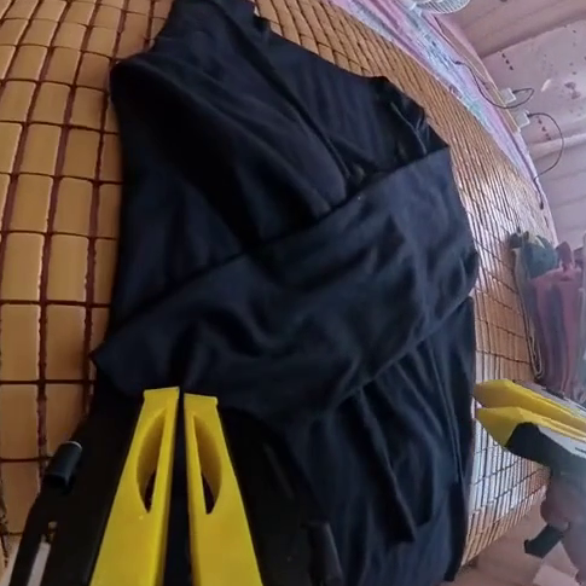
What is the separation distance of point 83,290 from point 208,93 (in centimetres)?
18.5

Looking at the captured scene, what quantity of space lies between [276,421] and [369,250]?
6.69 inches

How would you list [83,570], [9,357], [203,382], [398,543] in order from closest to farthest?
[83,570] → [9,357] → [203,382] → [398,543]

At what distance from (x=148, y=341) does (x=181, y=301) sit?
3.1 centimetres

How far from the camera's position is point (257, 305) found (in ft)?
0.734

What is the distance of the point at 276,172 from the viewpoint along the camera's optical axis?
0.255 metres

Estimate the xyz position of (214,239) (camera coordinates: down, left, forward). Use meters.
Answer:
(-0.036, 0.049, 0.221)

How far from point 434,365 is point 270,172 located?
0.245 m

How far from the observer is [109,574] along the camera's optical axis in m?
0.043

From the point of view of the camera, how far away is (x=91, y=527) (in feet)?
0.168

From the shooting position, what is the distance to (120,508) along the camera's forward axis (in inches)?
2.32

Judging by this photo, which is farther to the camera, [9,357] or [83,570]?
[9,357]

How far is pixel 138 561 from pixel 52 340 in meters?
0.143

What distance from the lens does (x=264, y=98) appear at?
0.291 meters

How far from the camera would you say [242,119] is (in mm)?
257

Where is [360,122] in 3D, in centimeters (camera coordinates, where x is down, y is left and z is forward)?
(-20.1, -8.8, 39.4)

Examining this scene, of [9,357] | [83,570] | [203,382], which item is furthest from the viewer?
[203,382]

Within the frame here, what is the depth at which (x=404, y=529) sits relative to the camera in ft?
0.910

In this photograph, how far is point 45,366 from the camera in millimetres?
141

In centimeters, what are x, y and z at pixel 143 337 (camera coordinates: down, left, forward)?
(2.2, 8.0, 17.1)

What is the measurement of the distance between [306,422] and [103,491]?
0.185 m

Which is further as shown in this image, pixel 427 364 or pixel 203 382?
pixel 427 364

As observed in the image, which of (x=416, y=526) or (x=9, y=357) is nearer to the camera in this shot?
(x=9, y=357)
